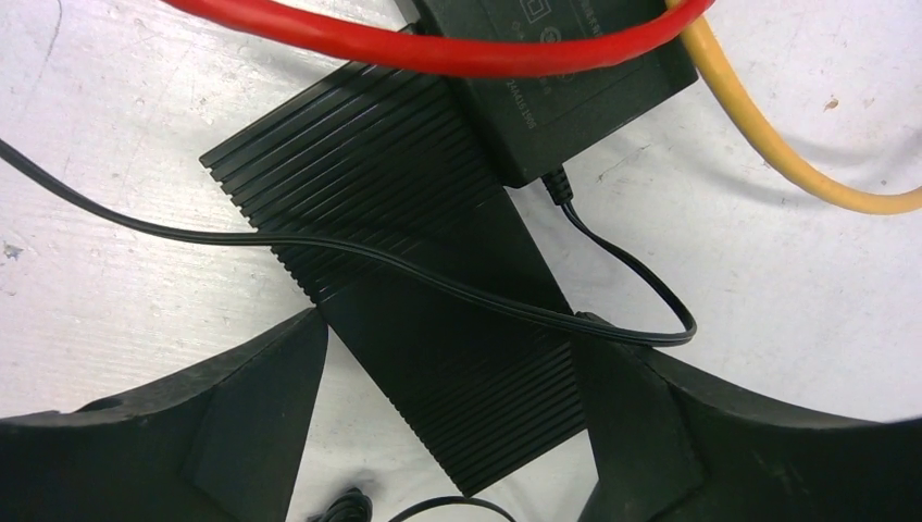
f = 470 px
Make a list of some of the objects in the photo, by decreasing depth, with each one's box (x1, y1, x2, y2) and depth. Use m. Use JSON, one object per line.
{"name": "thin black cable", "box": [560, 201, 697, 335], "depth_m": 0.183}
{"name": "black power adapter", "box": [398, 0, 697, 188], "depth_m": 0.120}
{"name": "yellow cable", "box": [681, 17, 922, 214], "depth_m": 0.108}
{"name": "red cable", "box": [163, 0, 714, 77], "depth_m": 0.086}

